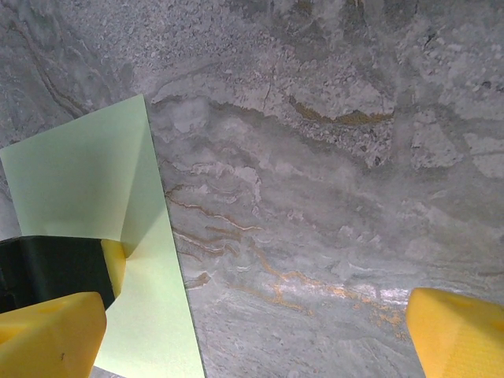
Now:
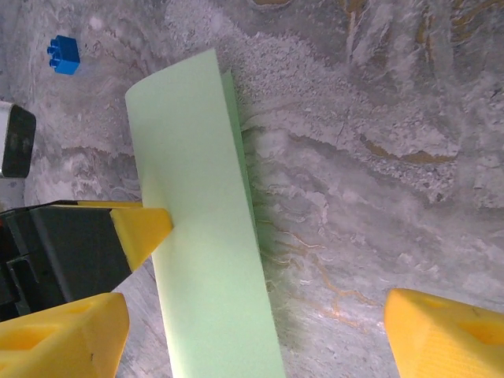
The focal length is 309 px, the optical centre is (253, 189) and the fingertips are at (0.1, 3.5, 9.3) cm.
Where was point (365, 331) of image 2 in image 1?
[310, 312]
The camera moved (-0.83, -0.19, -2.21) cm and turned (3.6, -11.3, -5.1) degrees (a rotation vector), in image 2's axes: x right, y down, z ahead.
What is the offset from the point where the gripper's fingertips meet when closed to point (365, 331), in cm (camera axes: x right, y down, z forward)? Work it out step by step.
Match in image 1: (310, 312)
Lens distortion: small
Corrected for the turn = (310, 312) rotated by (-3.6, 11.3, 5.1) degrees = (366, 351)
Disparity in y = 351 - 331 = 20 px
Pixels from centre = 351 - 189 = 162 px
Depth = (focal length · move down - pixels from centre · move ahead) / disparity = (309 · (-0.19) - 162 · (-2.21)) / 20 = (-58.71 - (-358.02)) / 20 = 299.31 / 20 = 15.0 cm
Right of the camera = (x - centre x) · depth / focal length = (365 - 253) · 15.0 / 309 = 5.4 cm
Down from the camera = (y - centre y) · depth / focal length = (331 - 189) · 15.0 / 309 = 6.9 cm
Offset = (right, down, depth) - fingertips = (5.4, 6.9, 15.0) - (0.1, 3.5, 9.3) = (5.3, 3.4, 5.7) cm
Would closing now pinch that exact spot? no
